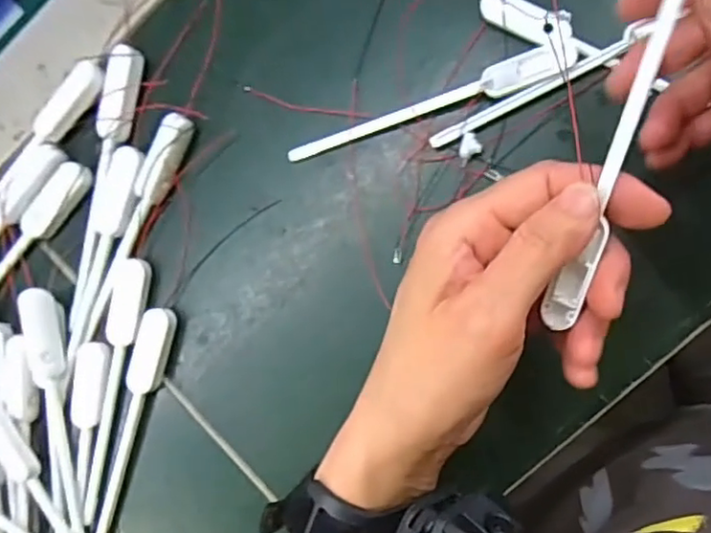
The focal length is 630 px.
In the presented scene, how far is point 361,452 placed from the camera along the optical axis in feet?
0.75

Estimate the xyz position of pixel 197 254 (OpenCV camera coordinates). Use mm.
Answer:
(-78, -4, 348)

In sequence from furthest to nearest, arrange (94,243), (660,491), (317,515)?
(94,243) > (660,491) > (317,515)

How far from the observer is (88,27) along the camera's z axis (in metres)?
0.36

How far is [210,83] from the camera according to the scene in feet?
1.12

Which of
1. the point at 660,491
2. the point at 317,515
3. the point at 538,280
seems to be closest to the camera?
the point at 538,280

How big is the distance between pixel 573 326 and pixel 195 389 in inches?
8.12

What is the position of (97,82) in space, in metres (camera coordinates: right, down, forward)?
(-0.122, -0.087, 0.350)

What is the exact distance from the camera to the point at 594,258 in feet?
0.72

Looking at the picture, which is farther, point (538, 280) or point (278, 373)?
point (278, 373)

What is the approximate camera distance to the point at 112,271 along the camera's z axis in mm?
346

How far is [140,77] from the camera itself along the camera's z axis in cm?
34.8

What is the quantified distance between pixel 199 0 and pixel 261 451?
9.00 inches

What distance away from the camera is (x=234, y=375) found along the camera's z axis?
33.7 cm

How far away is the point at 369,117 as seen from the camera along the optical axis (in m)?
0.32

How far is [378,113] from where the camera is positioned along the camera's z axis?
1.053 feet

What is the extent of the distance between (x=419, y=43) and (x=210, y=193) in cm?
12.9

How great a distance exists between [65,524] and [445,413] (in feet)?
0.81

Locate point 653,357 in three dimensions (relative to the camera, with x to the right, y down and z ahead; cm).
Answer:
(14.9, 4.5, 28.8)

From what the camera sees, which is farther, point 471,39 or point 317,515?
point 471,39

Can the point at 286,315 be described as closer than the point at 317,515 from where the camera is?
No

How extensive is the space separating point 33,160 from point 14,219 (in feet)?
0.10

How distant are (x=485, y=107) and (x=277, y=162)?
10.7cm
